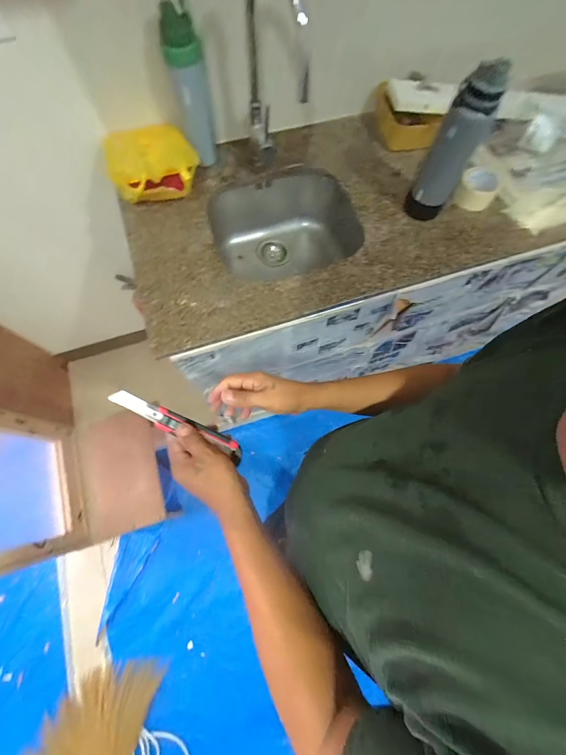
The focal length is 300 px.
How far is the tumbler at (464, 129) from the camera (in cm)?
63.1
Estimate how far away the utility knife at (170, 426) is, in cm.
41.7
